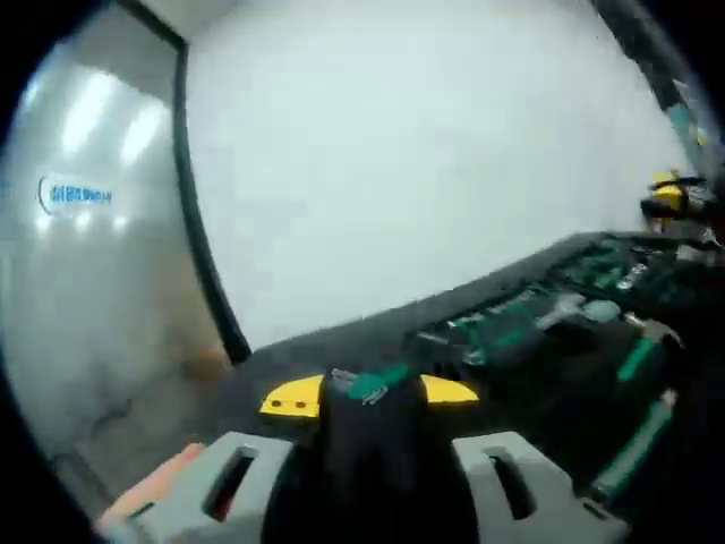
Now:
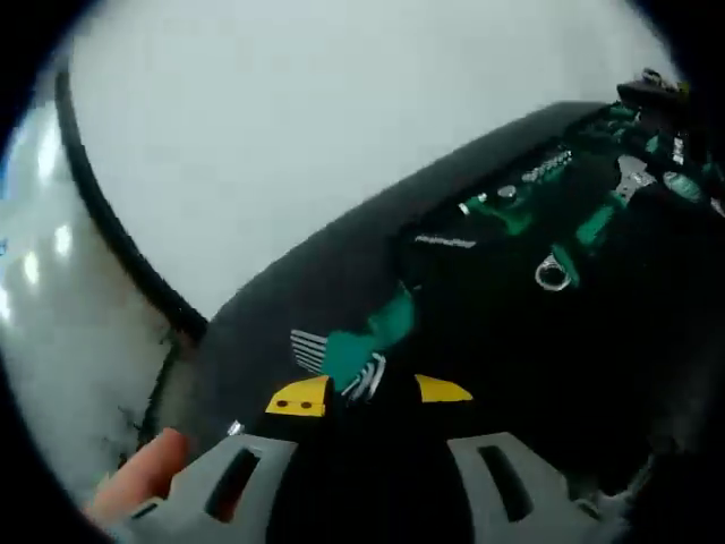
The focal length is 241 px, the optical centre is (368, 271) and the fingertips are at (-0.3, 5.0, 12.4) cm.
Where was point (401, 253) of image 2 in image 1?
[409, 345]
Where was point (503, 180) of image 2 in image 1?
[480, 309]
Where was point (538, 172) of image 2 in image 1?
[502, 306]
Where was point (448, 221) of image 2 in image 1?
[439, 329]
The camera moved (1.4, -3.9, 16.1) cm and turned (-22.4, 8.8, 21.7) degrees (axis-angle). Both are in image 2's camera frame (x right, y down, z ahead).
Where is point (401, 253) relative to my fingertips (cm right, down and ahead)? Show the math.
In image 1: (409, 345)
Lens distortion: too large to triangulate
Estimated depth ≈ 18.7 cm
Right of the camera = (x - centre x) · depth / focal length = (401 - 368) · 18.7 / 241 = 2.6 cm
Down from the camera = (y - centre y) · depth / focal length = (253 - 271) · 18.7 / 241 = -1.4 cm
From the fingertips = (right, down, depth) - fingertips = (2.6, -1.4, 18.7) - (-0.3, 5.0, 12.4) = (2.9, -6.4, 6.3) cm
Between the fingers? no
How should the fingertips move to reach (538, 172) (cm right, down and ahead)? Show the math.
In image 1: (502, 306)
Lens distortion: too large to triangulate
Estimated depth ≈ 16.1 cm
Right of the camera ≈ 15.2 cm
Down from the camera ≈ -8.8 cm
From the fingertips = (right, down, depth) - fingertips = (15.2, -8.8, 16.1) - (-0.3, 5.0, 12.4) = (15.5, -13.8, 3.7) cm
Between the fingers? no
